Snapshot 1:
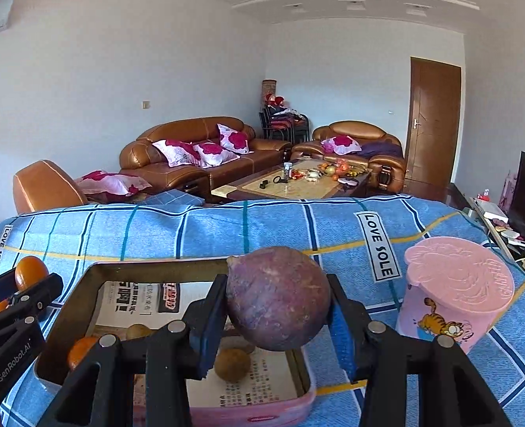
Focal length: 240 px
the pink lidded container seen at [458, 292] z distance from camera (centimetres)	11.8
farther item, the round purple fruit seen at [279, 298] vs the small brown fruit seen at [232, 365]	small brown fruit
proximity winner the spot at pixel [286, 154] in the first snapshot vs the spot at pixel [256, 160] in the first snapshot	spot at pixel [256, 160] in the first snapshot
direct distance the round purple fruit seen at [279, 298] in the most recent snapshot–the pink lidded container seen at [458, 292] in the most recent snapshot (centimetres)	13.4
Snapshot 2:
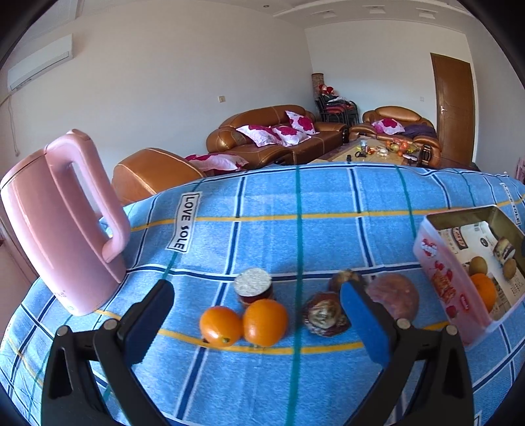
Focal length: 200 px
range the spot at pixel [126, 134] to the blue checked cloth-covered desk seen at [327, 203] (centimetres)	214.4
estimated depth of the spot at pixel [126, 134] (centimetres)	158.8
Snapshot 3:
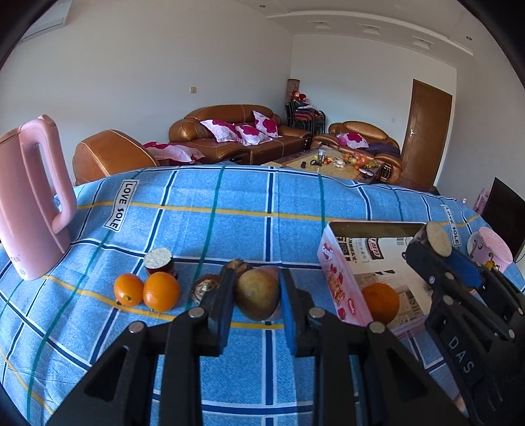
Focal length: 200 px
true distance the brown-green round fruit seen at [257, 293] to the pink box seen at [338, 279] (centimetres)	11.7
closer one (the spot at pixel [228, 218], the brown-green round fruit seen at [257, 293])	brown-green round fruit seen at [257, 293]
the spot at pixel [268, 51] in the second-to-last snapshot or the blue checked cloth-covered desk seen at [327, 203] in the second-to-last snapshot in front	blue checked cloth-covered desk seen at [327, 203] in the second-to-last snapshot
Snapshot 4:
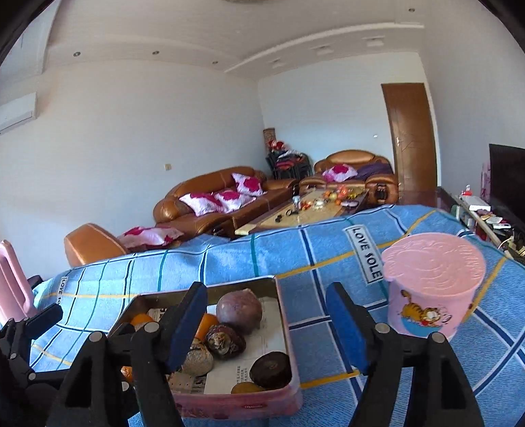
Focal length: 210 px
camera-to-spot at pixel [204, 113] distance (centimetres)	306.2
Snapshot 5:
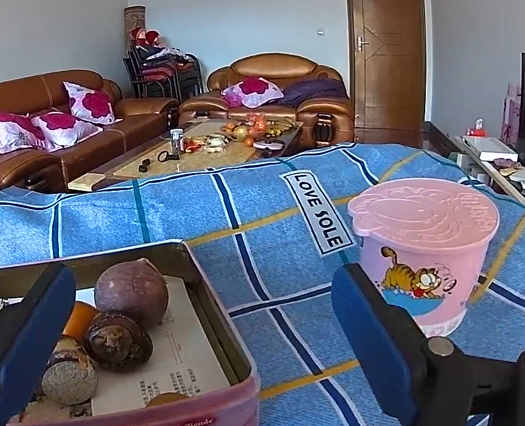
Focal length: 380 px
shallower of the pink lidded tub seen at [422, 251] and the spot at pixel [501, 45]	pink lidded tub seen at [422, 251]
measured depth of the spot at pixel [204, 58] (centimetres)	399.1
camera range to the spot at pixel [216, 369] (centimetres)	21.4
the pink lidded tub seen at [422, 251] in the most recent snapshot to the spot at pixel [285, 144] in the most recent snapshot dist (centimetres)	174.0
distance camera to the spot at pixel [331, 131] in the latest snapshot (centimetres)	307.1
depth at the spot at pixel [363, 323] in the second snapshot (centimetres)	7.5
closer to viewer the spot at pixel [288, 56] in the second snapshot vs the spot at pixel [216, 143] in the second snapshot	spot at pixel [216, 143] in the second snapshot
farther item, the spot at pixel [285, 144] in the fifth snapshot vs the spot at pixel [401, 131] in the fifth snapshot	spot at pixel [401, 131] in the fifth snapshot
